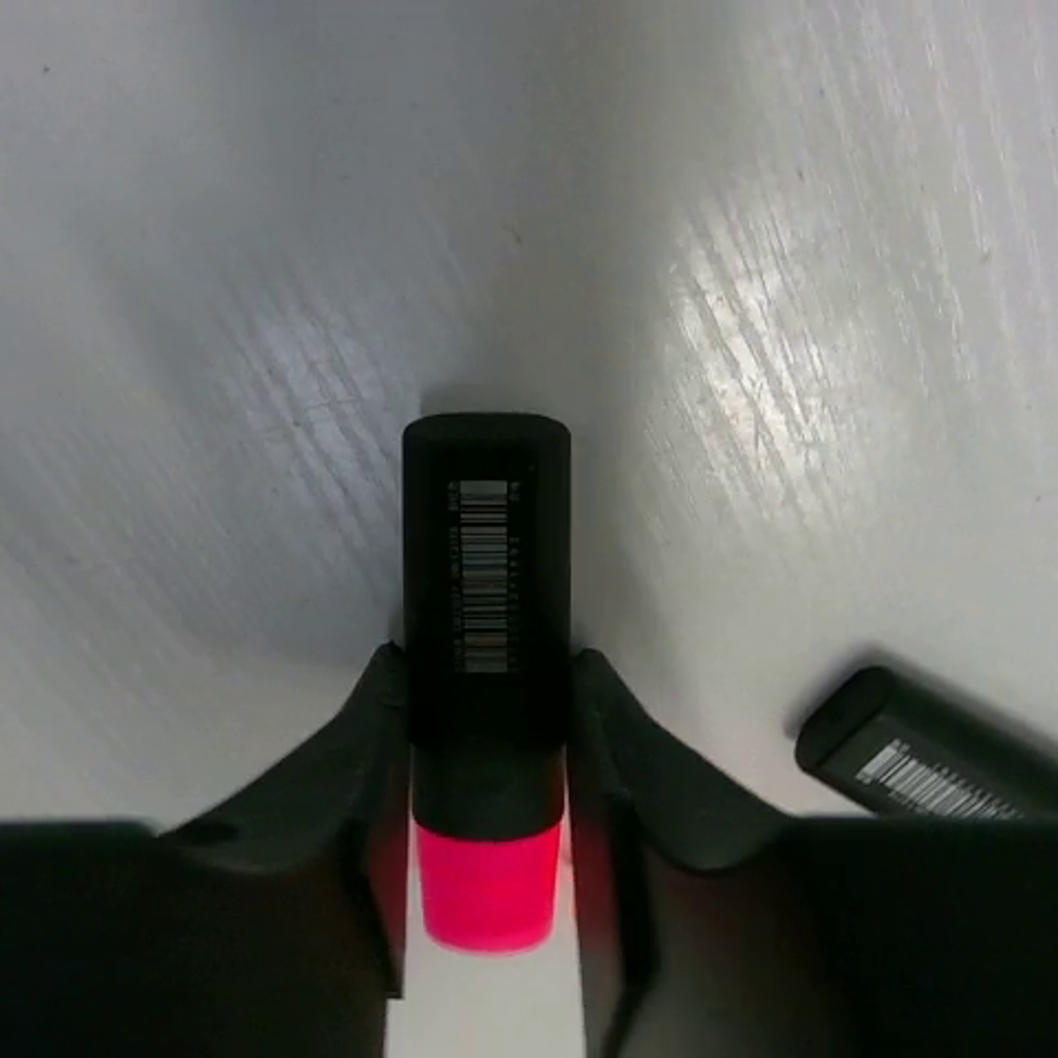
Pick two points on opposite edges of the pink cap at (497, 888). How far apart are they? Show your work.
True size ≈ 2.3 cm
Edges: (423, 891), (555, 887)
Size in the image = √((555 − 423)² + (891 − 887)²) = 132 px
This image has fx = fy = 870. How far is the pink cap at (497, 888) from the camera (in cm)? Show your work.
Depth = focal length × true size / size in the image = 870 × 2.3 / 132 = 15.2 cm
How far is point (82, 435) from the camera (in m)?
0.131
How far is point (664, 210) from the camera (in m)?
0.111
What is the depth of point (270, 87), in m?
0.106
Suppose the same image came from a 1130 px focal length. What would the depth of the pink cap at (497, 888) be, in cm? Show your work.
Depth = focal length × true size / size in the image = 1130 × 2.3 / 132 = 19.7 cm
